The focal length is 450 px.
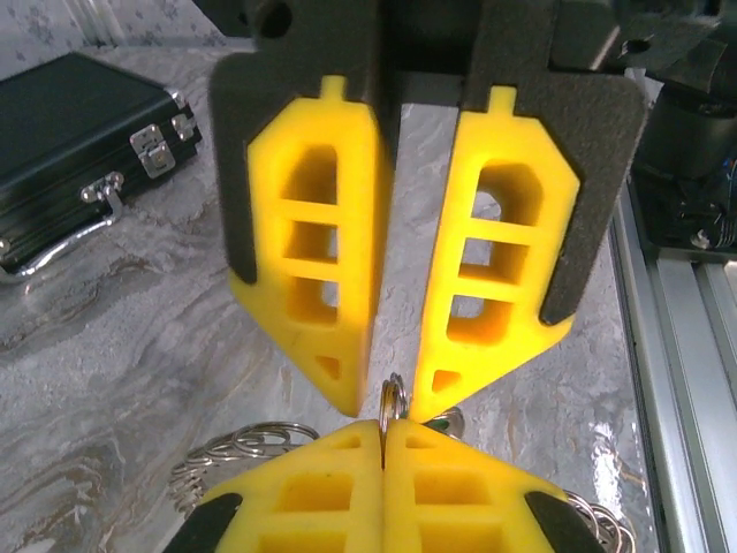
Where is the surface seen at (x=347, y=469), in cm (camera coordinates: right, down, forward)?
(-0.4, 3.0, 7.1)

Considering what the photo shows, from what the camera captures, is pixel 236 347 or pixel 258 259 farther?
pixel 236 347

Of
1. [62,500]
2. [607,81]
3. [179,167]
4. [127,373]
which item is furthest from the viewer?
[179,167]

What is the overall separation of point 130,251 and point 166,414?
15.6 cm

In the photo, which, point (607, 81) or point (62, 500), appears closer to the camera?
point (607, 81)

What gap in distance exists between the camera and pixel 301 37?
2.71 inches

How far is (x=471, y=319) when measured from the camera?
3.57 inches

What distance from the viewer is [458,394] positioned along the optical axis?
0.088 m

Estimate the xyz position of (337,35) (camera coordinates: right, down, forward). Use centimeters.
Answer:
(-0.5, -3.7, 6.8)

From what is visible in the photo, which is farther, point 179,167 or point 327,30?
point 179,167

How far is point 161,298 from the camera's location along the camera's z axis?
32.4 centimetres

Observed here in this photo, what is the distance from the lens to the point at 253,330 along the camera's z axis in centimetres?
29.9

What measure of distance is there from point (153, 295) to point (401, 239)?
7.34 inches

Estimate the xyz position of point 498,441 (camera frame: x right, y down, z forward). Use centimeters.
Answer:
(6.6, 8.7, 23.9)

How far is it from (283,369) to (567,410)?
0.165m

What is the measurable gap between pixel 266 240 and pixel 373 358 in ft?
0.678

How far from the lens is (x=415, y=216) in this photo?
0.360 m

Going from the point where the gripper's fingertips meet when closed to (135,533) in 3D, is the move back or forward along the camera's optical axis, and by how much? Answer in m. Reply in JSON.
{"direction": "forward", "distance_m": 0.130}

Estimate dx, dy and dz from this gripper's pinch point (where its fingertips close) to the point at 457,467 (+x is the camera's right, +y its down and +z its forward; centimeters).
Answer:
(1.2, -0.5, -2.2)

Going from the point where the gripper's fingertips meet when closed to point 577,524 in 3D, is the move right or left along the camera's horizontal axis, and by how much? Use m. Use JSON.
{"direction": "right", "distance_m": 0.024}

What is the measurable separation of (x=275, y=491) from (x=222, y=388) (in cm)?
22.4

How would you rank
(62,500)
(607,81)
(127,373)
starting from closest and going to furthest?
(607,81), (62,500), (127,373)

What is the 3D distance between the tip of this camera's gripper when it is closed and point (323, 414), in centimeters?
17.2

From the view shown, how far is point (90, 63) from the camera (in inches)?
17.61

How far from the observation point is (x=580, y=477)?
224mm

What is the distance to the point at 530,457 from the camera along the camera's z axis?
23.2cm

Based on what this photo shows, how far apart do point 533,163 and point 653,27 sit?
4.4 cm
